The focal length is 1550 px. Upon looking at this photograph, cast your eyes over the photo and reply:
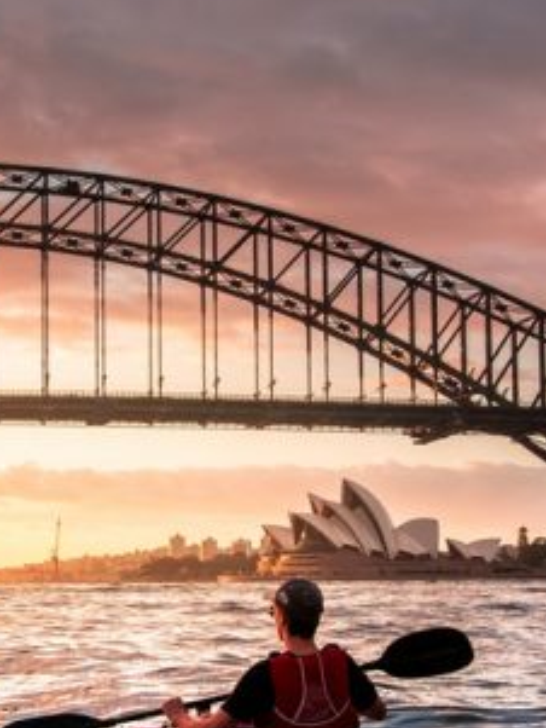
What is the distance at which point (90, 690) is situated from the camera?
56.0 feet

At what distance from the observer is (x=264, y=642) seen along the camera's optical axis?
26.4 m

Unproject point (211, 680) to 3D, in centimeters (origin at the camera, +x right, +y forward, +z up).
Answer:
(-70, 1765, -363)

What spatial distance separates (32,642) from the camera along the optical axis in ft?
86.9

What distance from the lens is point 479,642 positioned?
84.9ft

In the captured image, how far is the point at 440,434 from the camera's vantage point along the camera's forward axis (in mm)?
71412

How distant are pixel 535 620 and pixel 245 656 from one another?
13521mm

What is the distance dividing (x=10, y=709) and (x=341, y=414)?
53.6 metres

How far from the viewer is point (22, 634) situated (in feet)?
95.6

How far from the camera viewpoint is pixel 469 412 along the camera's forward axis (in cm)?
7180

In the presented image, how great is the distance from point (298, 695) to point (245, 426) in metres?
57.9

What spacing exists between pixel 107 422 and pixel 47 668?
144ft

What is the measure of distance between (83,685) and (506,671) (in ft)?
17.0

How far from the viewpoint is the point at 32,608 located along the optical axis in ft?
148

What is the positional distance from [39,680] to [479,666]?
5.66 m

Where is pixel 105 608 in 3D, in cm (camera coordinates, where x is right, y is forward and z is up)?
(-488, 4467, -711)

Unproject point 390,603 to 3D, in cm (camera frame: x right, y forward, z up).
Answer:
(333, 4427, -683)

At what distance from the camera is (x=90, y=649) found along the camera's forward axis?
79.8ft
